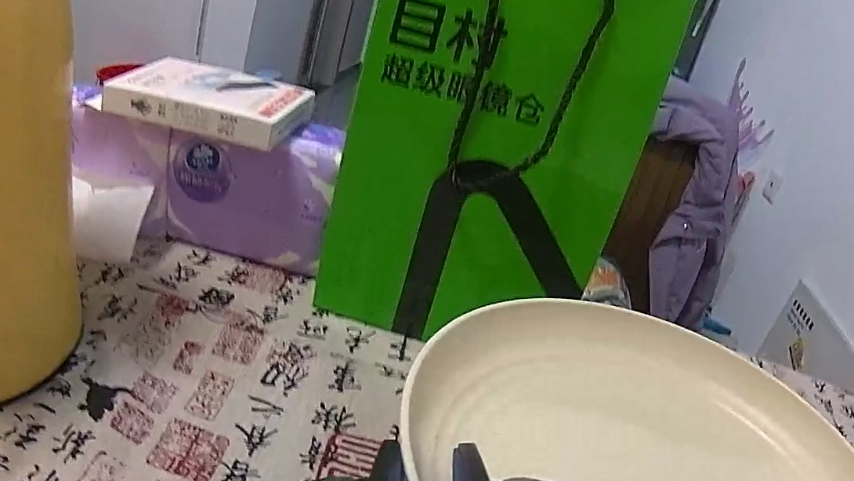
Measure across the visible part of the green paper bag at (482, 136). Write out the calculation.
Real size: about 17.5 cm
Edge pixels: (354, 98), (630, 181)
Apparent size = sqrt((630 - 354)^2 + (181 - 98)^2) = 288 px
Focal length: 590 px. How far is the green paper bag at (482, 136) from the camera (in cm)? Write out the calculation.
Depth = focal length * real size / apparent size = 590 * 17.5 / 288 = 35.9 cm
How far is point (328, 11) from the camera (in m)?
3.437
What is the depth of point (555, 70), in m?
0.312
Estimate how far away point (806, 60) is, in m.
1.518
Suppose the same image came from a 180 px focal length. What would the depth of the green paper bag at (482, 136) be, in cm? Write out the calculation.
Depth = focal length * real size / apparent size = 180 * 17.5 / 288 = 10.9 cm
